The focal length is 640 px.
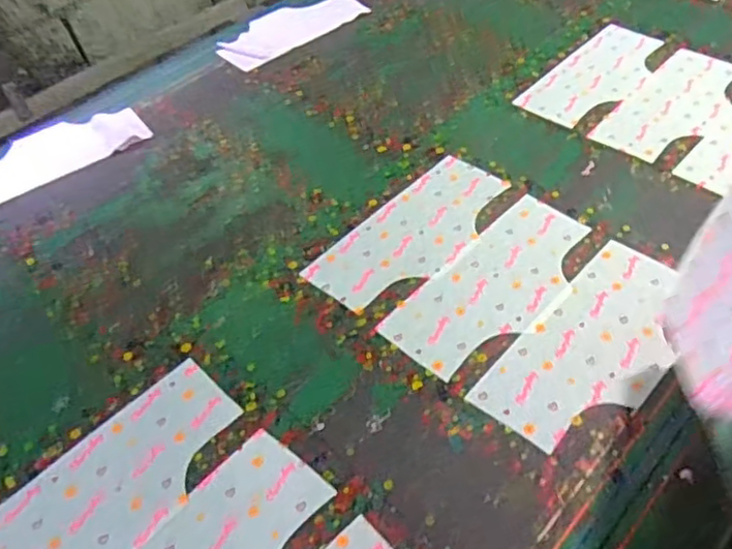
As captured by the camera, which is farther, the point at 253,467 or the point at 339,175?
the point at 339,175

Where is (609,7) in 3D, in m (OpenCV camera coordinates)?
(0.468, -0.509, 1.187)

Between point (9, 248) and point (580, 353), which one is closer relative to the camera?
point (580, 353)

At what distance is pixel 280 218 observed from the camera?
0.931 meters

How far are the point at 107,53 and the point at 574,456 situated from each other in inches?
61.29

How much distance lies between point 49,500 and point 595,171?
795mm

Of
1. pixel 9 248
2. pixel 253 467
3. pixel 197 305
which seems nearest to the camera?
pixel 253 467

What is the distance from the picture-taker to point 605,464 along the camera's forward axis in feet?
2.041

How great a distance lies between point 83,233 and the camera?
37.85 inches

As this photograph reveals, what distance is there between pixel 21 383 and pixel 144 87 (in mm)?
872

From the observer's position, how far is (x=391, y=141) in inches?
39.70

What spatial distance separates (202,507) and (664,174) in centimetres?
74.4

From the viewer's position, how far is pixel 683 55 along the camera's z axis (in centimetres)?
106.2

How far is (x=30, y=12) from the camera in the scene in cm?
153.8

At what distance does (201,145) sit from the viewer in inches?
41.95

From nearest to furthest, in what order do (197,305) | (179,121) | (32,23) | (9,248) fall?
(197,305) < (9,248) < (179,121) < (32,23)

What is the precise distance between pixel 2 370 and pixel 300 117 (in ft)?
1.868

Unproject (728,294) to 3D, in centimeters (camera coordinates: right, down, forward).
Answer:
(30.4, 1.6, 50.4)

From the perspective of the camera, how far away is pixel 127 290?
872 millimetres

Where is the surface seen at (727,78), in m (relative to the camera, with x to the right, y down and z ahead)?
(0.599, -0.325, 1.006)

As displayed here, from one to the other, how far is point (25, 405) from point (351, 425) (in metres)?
0.375

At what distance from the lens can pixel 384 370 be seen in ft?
2.418

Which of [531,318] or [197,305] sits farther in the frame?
[197,305]
